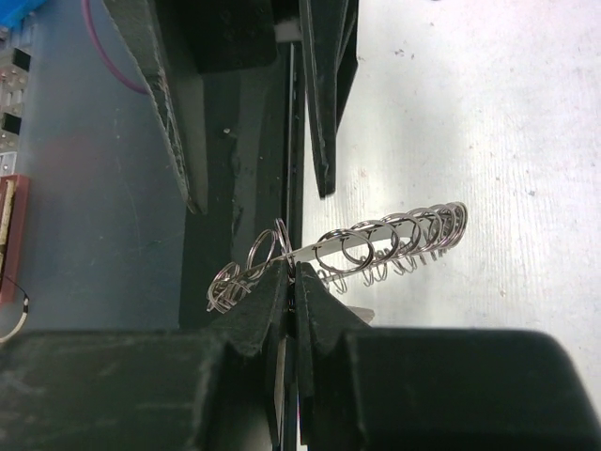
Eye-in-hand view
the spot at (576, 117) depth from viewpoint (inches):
12.8
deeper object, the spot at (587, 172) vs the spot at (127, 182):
spot at (127, 182)
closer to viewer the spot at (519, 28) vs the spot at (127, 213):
spot at (519, 28)
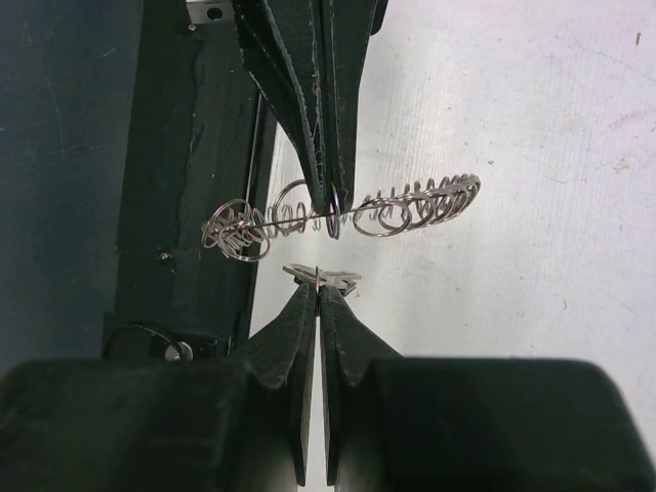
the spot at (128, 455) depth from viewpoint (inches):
1.1
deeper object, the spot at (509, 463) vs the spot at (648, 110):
spot at (648, 110)
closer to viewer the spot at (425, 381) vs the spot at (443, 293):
spot at (425, 381)
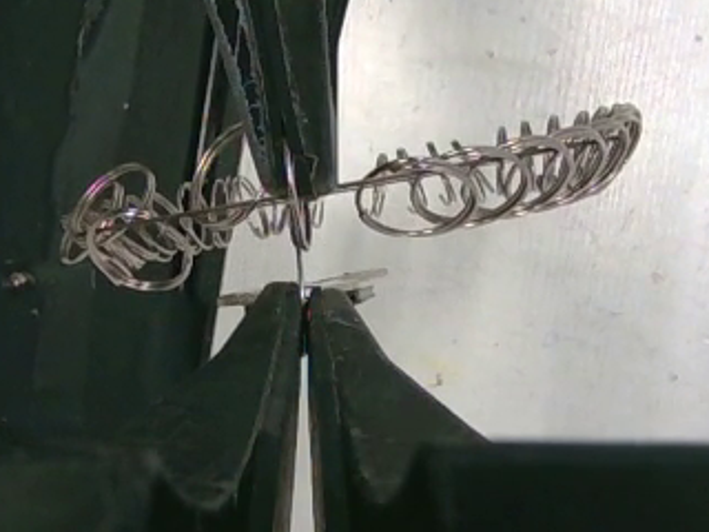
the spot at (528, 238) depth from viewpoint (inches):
15.4
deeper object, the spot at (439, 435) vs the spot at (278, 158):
spot at (278, 158)
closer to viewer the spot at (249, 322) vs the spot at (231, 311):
spot at (249, 322)
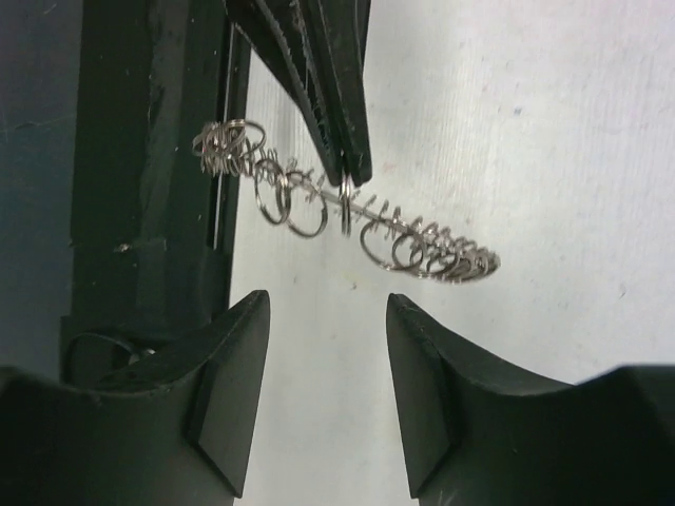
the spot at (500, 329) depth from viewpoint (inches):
13.1
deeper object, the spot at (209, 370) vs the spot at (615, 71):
spot at (615, 71)
